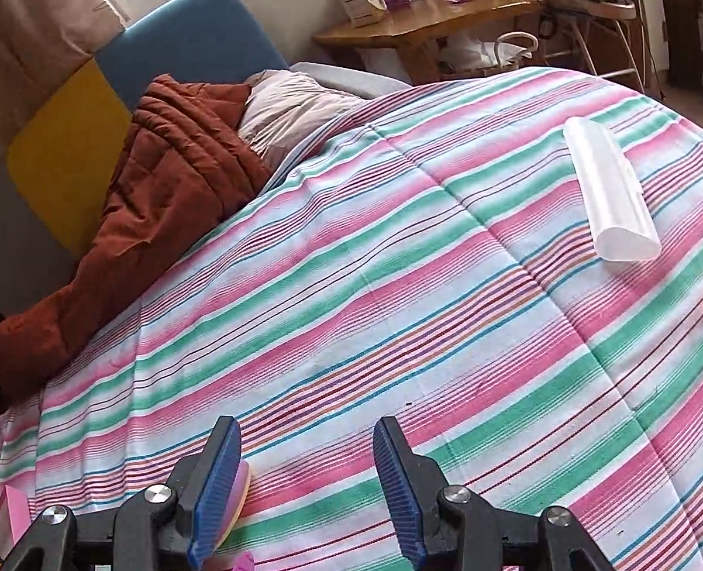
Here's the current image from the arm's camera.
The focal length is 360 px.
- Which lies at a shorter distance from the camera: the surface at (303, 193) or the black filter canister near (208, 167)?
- No black filter canister in view, so I can't say.
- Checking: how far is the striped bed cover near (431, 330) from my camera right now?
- 0.219 m
